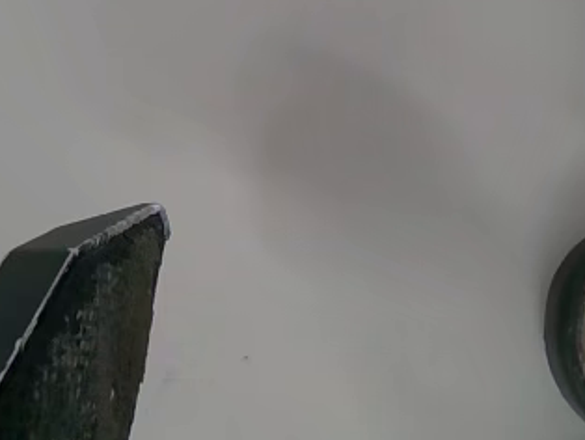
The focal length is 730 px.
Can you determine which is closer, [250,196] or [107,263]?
[107,263]

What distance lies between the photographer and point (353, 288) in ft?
0.438

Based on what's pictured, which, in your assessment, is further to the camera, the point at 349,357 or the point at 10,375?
the point at 349,357

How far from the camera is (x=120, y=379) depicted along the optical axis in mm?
84

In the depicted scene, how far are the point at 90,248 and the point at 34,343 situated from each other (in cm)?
1.4

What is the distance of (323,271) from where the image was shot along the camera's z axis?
5.25 inches

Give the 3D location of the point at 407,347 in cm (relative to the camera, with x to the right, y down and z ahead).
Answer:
(2.1, 2.3, 13.3)

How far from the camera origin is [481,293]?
0.134 m

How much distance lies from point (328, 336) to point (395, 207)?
26 millimetres

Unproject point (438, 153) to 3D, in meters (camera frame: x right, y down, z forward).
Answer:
(0.027, -0.013, 0.136)

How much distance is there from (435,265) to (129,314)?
0.213ft

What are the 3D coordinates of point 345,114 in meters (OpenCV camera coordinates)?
(0.010, -0.020, 0.136)

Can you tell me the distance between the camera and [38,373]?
2.56 inches

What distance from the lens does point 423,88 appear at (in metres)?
0.137

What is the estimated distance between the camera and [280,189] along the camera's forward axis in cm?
13.4

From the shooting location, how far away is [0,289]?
2.70 inches

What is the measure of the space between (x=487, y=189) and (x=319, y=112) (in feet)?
0.113

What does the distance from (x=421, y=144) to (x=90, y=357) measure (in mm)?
80

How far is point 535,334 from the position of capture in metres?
0.133

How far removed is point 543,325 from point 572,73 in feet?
0.159
